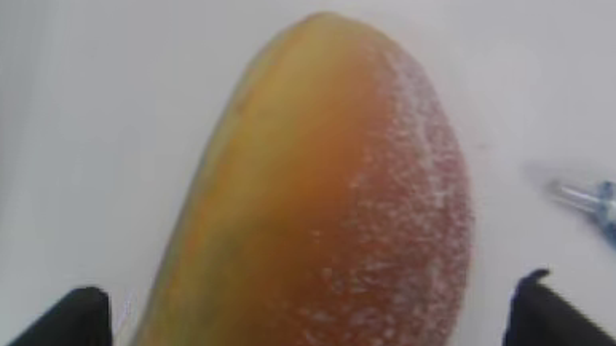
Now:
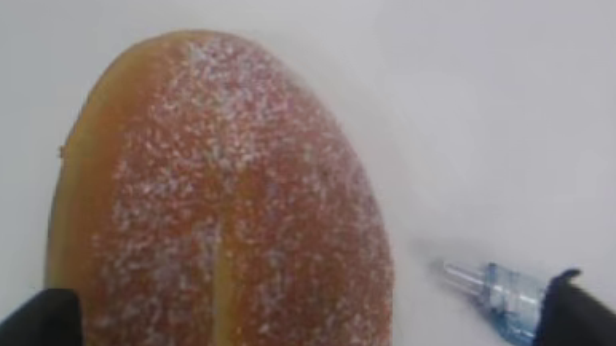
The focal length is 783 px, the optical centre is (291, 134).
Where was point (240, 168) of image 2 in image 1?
moved
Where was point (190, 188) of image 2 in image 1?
moved
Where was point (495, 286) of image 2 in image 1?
[612, 202]
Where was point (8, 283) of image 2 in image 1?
[150, 218]
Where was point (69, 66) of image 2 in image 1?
[193, 19]
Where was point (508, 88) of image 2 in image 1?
[614, 14]
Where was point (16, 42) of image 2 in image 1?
[144, 0]
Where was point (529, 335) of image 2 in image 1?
out of view
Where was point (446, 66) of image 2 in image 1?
out of view
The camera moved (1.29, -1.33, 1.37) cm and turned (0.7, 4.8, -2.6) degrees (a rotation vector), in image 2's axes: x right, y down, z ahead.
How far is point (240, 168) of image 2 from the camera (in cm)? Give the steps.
Match in image 1: it moved, so can't triangulate
Depth ≈ 13.1 cm
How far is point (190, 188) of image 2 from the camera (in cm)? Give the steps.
Match in image 1: it moved, so can't triangulate
Depth ≈ 12.8 cm
